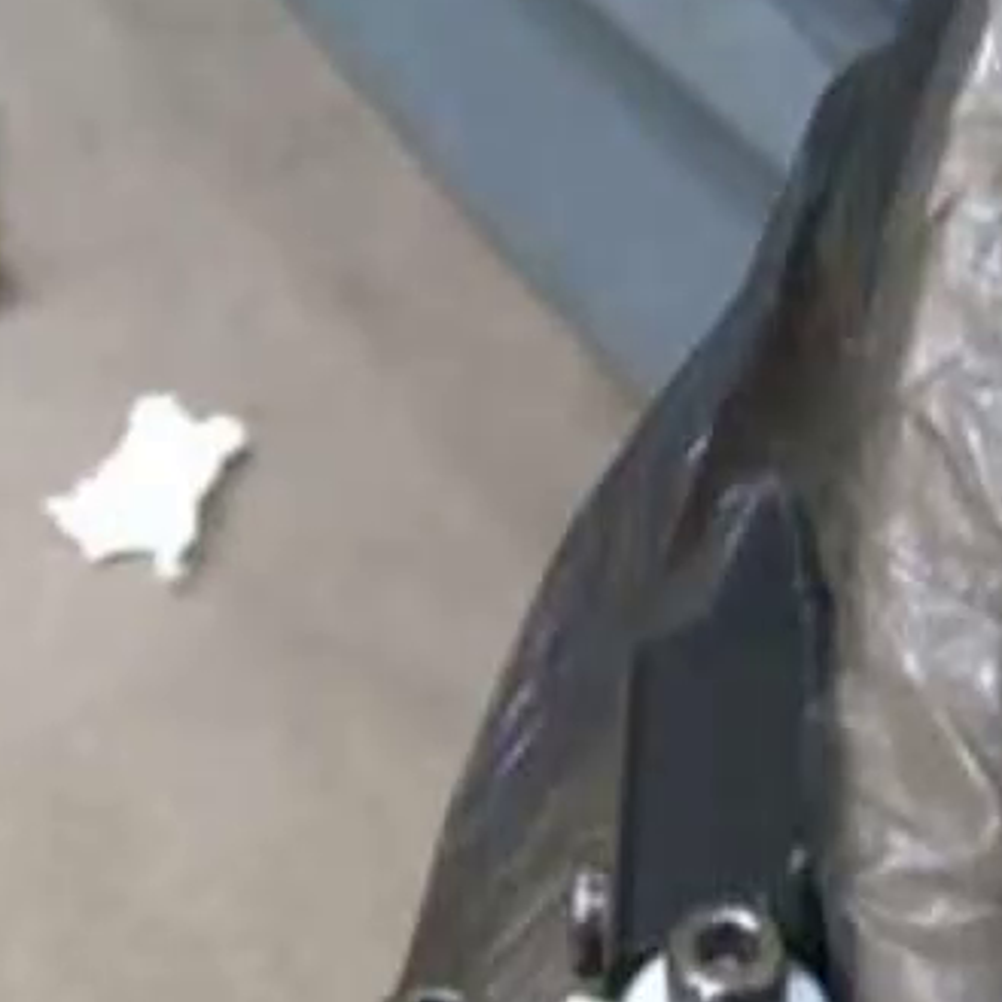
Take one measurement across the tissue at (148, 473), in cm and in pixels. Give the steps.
Physical span ≈ 9.5 cm
Endpoints: (105, 561), (184, 403)
Span in pixels = √((184 - 105)² + (561 - 403)²) = 177 px
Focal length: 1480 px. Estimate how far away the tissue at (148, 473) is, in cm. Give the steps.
Depth = focal length × physical span / span in pixels = 1480 × 9.5 / 177 = 79.4 cm
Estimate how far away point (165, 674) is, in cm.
73.1
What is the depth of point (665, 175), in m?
0.80
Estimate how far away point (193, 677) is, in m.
0.73
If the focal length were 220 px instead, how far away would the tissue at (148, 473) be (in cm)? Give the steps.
Depth = focal length × physical span / span in pixels = 220 × 9.5 / 177 = 11.8 cm
